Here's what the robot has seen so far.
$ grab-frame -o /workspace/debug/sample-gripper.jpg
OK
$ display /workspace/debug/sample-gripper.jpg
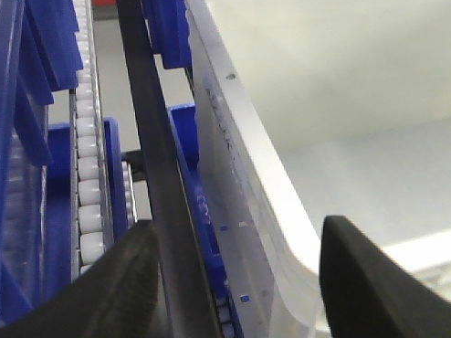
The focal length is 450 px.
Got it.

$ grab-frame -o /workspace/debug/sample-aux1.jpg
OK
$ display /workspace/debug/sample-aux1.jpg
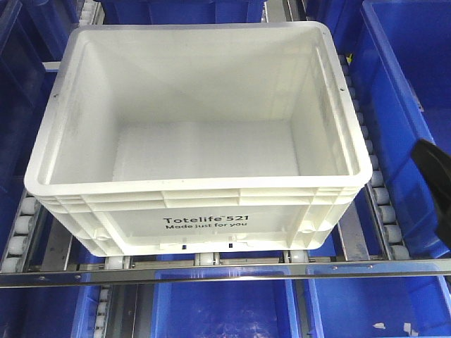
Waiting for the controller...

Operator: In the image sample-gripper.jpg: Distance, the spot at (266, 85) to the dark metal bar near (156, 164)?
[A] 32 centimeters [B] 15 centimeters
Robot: B
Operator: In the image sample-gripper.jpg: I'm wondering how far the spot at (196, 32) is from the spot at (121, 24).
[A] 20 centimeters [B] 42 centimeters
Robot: B
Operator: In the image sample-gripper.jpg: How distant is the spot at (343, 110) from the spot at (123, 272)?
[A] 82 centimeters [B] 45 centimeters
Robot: B
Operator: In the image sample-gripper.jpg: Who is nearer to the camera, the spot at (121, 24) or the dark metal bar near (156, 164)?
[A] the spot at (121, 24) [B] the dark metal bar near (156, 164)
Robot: B
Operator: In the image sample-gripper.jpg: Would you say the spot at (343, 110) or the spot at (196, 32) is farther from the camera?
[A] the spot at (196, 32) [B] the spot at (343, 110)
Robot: B
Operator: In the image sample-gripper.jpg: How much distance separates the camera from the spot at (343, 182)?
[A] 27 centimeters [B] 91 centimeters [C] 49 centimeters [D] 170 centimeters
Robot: C
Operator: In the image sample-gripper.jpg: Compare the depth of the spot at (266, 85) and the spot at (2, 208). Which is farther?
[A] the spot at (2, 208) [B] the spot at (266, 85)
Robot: B
